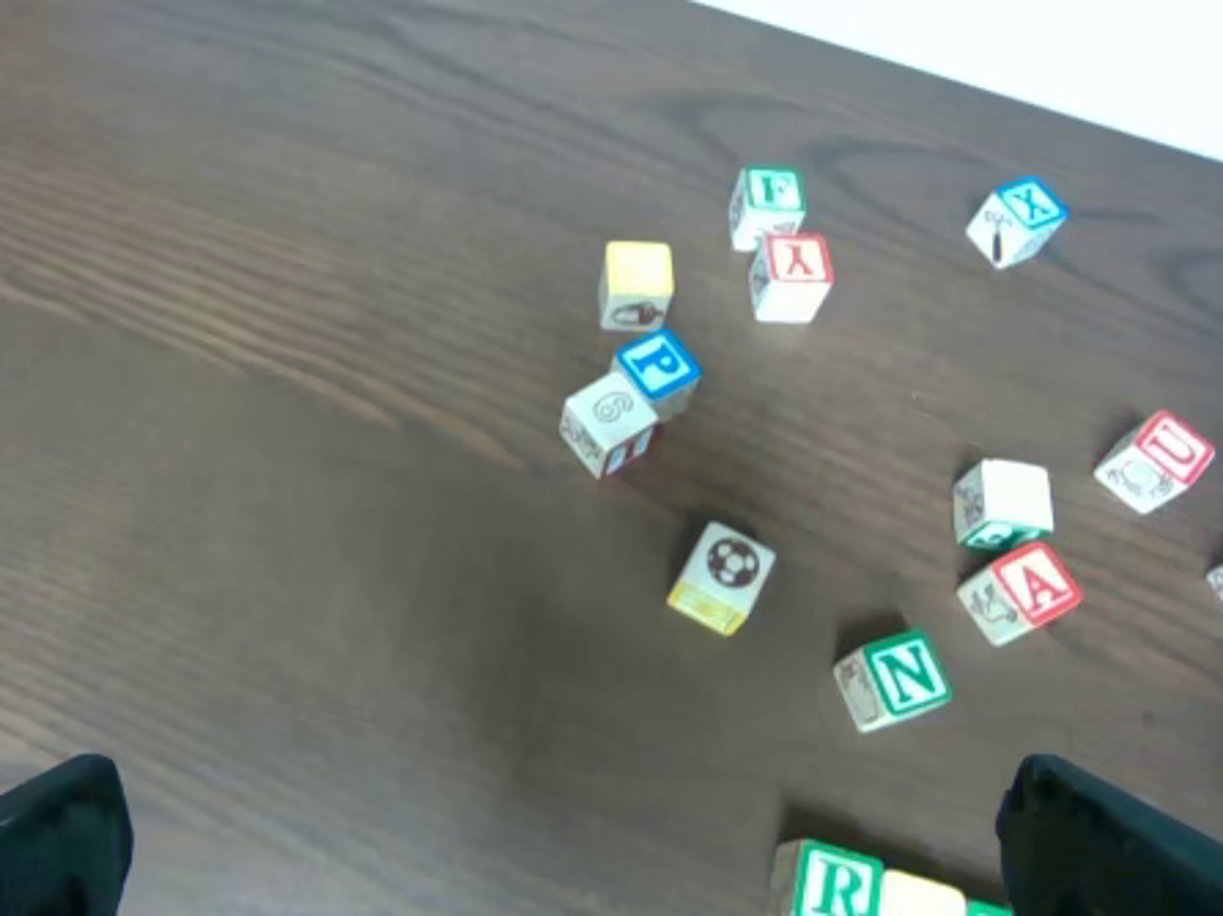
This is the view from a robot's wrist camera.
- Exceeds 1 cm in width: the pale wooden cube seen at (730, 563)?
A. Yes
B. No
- A.
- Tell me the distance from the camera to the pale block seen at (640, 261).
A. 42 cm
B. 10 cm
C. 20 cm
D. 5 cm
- A.
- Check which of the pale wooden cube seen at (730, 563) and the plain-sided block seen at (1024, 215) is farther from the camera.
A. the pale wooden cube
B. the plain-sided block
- B.
